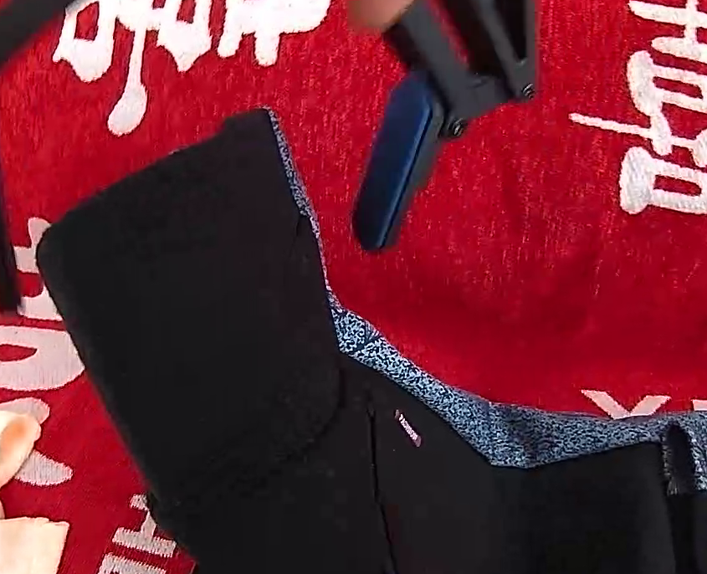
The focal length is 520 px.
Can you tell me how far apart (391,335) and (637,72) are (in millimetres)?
224

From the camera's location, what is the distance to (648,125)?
0.798 feet

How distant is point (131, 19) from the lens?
0.265m

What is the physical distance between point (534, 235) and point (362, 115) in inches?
4.50

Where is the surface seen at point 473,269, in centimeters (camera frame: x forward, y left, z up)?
(29.7, -7.0, 1.1)

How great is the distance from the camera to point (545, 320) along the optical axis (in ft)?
1.005

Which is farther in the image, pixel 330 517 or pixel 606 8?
pixel 606 8

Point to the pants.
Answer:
(286,412)

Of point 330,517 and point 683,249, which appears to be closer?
point 330,517

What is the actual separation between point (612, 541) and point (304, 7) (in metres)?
0.305

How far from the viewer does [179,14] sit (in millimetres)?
262

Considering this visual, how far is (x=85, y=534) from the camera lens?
20.3cm

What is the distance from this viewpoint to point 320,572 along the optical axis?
0.086 metres

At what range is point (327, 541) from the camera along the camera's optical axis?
0.293 ft

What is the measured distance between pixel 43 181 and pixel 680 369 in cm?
45.4

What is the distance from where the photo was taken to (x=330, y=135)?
276 mm

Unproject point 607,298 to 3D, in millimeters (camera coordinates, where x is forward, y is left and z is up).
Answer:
(287, -154, -2)
